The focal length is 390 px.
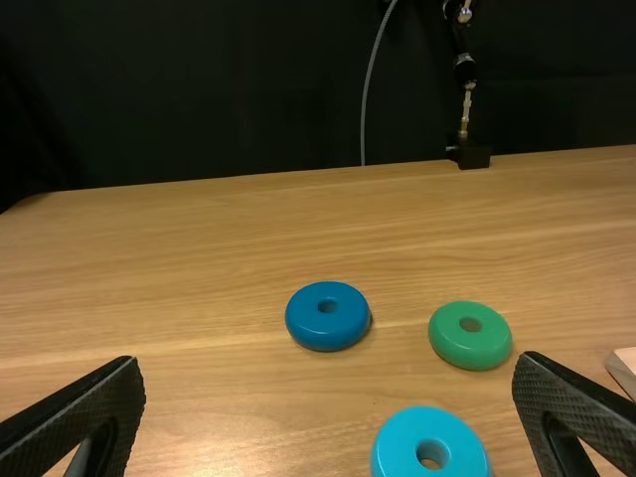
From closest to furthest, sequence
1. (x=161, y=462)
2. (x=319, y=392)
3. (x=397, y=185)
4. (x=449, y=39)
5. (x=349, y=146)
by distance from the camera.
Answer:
1. (x=161, y=462)
2. (x=319, y=392)
3. (x=397, y=185)
4. (x=449, y=39)
5. (x=349, y=146)

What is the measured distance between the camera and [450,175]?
22.25 inches

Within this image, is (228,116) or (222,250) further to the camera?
(228,116)

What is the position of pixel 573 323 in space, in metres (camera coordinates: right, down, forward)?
(0.198, 0.068, 0.302)

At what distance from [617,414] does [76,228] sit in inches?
21.86

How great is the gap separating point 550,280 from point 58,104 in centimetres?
71.6

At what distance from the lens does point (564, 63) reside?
669mm

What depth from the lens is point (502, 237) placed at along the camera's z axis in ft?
1.36

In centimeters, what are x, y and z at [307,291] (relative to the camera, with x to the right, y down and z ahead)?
(-1.2, 4.6, 32.4)

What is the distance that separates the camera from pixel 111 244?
1.457ft

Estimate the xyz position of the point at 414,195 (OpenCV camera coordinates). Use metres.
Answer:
(0.123, -0.055, 0.515)

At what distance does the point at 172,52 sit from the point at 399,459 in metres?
0.61

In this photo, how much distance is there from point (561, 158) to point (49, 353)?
2.278 ft

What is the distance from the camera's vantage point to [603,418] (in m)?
0.06

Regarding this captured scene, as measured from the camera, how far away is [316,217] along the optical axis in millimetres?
476

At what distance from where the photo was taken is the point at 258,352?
294mm

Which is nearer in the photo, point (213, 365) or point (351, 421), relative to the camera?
point (351, 421)

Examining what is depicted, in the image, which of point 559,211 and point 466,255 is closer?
point 466,255

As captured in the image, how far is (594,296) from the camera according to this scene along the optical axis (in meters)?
0.33

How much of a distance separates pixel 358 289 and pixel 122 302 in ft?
0.71

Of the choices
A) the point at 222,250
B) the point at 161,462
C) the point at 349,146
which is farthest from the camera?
the point at 349,146

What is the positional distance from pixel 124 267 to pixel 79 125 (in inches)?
14.13

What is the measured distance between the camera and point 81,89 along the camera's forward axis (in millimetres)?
597
